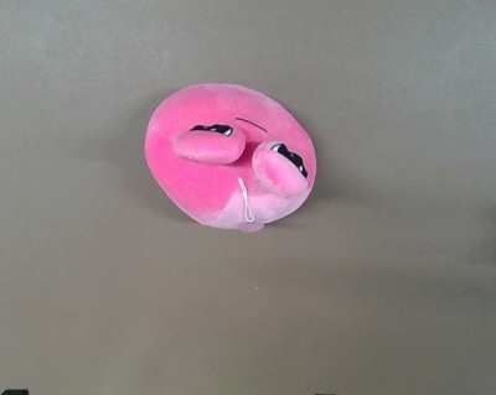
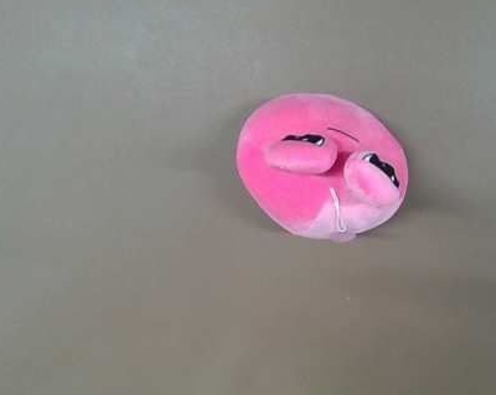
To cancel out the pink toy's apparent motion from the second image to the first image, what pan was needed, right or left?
Left

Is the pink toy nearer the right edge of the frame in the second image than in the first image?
Yes

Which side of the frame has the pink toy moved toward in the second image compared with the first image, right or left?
Right

